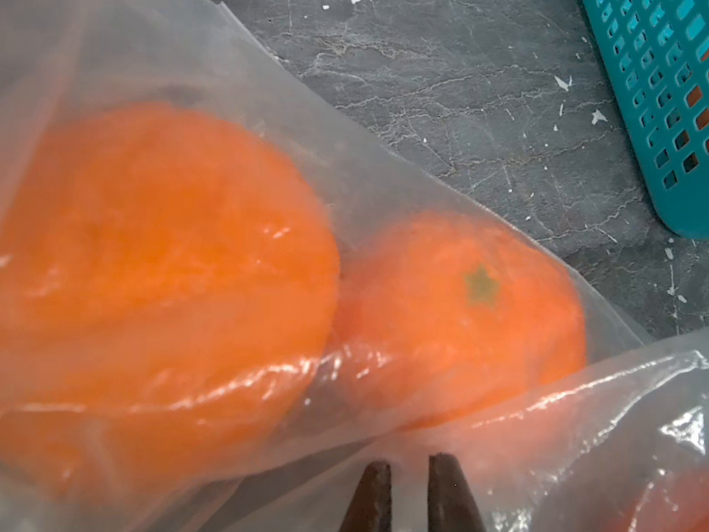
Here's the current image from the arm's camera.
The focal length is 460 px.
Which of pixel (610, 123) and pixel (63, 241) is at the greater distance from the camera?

pixel (610, 123)

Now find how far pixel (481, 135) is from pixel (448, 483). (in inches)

5.9 in

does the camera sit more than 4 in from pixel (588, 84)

yes

